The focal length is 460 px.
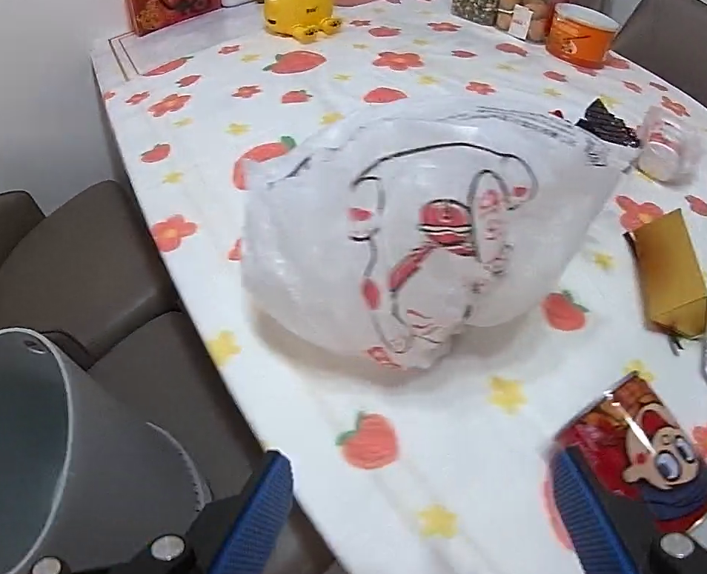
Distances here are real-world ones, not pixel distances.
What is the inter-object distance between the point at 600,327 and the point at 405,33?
57.0 centimetres

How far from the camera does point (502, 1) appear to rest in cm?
64.8

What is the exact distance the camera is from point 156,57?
2.177 ft

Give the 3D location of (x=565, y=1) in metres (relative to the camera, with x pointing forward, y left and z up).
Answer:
(0.595, -0.325, 0.493)

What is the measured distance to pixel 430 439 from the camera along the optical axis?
259 millimetres

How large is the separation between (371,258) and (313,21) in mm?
595

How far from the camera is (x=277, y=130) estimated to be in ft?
1.539

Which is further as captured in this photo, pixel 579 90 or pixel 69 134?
pixel 69 134

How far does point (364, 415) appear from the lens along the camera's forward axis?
0.890 ft

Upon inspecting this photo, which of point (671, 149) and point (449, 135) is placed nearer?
point (449, 135)

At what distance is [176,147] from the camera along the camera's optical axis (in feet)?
1.524

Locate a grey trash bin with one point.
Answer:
[19,454]

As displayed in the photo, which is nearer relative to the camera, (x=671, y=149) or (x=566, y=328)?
(x=566, y=328)

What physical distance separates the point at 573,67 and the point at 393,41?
282 mm

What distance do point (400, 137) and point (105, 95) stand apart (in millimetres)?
606

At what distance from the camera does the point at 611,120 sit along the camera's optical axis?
41.5 cm

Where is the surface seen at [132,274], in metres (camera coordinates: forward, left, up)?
(0.758, 0.402, 0.032)

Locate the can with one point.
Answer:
(649, 461)

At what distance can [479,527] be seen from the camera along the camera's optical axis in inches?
8.80
